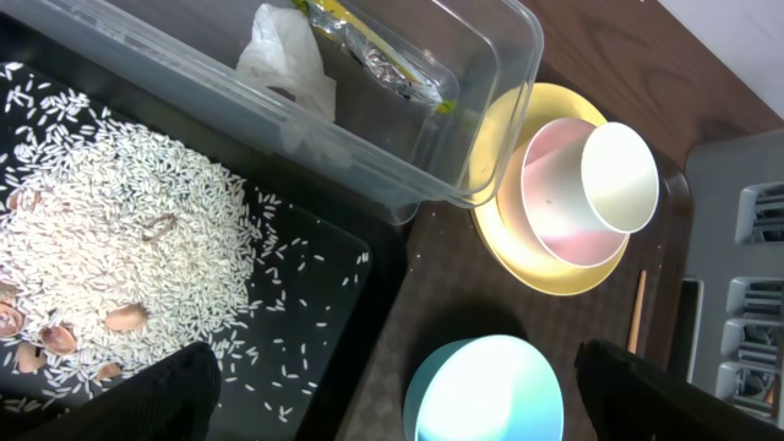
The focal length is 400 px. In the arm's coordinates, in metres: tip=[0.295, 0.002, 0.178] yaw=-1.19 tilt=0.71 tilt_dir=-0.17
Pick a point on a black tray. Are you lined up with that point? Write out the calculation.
Black tray: pixel (320, 213)
Where the gripper would land if lowered straight down: (277, 305)
Error right in the image ≈ 0.026 m
Error up in the image ≈ 0.062 m
Image right, in the arm's axes = (cos(yaw), sin(yaw)) = (cos(-1.19), sin(-1.19)) = (0.372, -0.928)
Image up, in the arm's axes = (-sin(yaw), cos(yaw)) = (0.928, 0.372)
Move = error right × image right + error up × image up = 0.026 × (0.372, -0.928) + 0.062 × (0.928, 0.372) = (0.067, -0.001) m
Target = tip + move = (0.295, 0.002) + (0.067, -0.001) = (0.362, 0.001) m
Length of the move = √(0.067² + (-0.001)²) = 0.067 m
Lined up (within 0.02 m)? 0.067 ≥ 0.02, so no
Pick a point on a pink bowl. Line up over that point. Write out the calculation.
Pink bowl: pixel (583, 249)
Where the gripper would land if lowered straight down: (277, 305)
Error right in the image ≈ 0.224 m
Error up in the image ≈ 0.042 m
Image right, in the arm's axes = (cos(yaw), sin(yaw)) = (cos(-1.19), sin(-1.19)) = (0.372, -0.928)
Image up, in the arm's axes = (-sin(yaw), cos(yaw)) = (0.928, 0.372)
Move = error right × image right + error up × image up = 0.224 × (0.372, -0.928) + 0.042 × (0.928, 0.372) = (0.122, -0.192) m
Target = tip + move = (0.295, 0.002) + (0.122, -0.192) = (0.417, -0.190) m
Length of the move = √(0.122² + (-0.192)²) = 0.227 m
Already lined up (within 0.02 m)? 0.227 ≥ 0.02, so no
